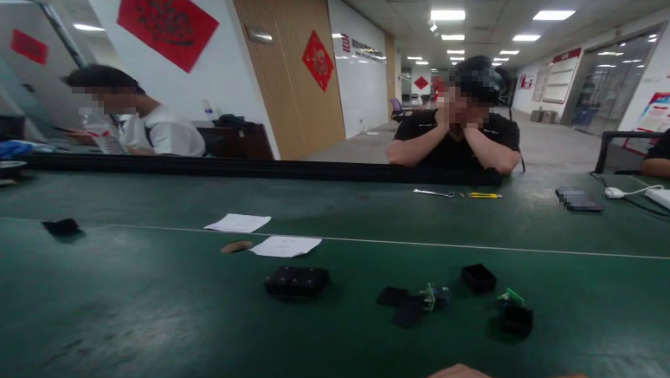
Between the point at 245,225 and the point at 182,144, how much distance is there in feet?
4.047

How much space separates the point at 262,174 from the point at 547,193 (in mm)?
851

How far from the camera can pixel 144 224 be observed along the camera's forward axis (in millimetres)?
737

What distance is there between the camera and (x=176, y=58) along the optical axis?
294.9cm

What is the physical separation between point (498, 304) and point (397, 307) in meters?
0.137

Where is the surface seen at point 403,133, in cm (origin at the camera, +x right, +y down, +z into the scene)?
(26.0, -28.0, 106.1)

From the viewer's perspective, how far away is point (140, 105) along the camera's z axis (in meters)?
1.737

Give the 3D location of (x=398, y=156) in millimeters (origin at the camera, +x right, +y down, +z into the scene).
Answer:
(213, -150, 943)

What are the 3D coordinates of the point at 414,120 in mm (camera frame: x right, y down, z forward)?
(296, -342, 1035)

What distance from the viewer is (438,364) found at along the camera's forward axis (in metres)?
0.260

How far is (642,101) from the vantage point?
10.223 feet

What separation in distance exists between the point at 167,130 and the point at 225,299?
147.3 centimetres

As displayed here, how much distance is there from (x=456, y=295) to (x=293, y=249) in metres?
0.305

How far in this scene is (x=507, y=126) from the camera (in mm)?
928

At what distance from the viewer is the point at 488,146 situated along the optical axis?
84.7 centimetres

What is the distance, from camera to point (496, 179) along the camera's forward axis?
0.791 metres

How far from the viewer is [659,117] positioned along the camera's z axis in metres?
2.702
